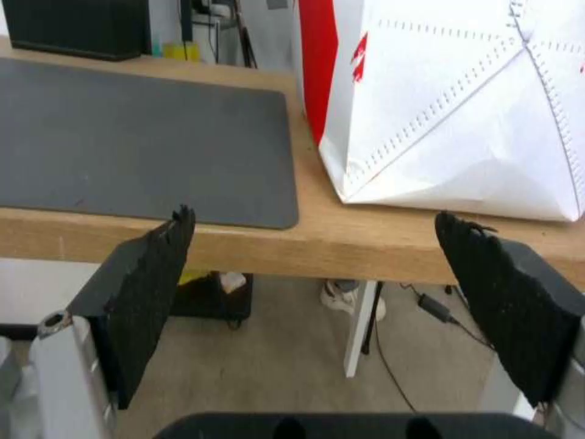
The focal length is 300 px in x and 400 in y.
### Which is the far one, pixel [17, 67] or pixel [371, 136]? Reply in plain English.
Looking at pixel [17, 67] and pixel [371, 136], the one further back is pixel [17, 67].

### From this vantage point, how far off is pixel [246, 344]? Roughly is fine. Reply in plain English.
Seen from the camera, pixel [246, 344] lies at a depth of 1109 millimetres.

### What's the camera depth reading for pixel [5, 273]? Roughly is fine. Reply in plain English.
Pixel [5, 273] appears at a camera distance of 1027 millimetres.

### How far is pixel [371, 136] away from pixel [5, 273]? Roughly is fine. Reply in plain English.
The real-world distance between pixel [371, 136] and pixel [5, 273] is approximately 1358 millimetres.

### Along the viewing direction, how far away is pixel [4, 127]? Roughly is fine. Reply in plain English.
The distance between the camera and pixel [4, 127] comes out to 268 millimetres.

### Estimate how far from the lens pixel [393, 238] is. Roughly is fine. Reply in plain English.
From the viewpoint of this photo, pixel [393, 238] is 190 millimetres away.

